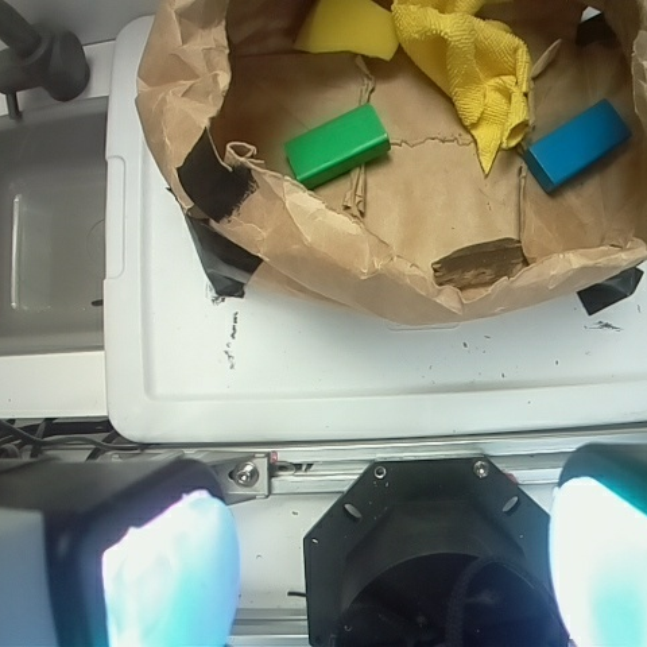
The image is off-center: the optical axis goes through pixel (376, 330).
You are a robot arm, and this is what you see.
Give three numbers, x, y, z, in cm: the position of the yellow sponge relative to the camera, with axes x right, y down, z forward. [-1.7, -17.9, 25.5]
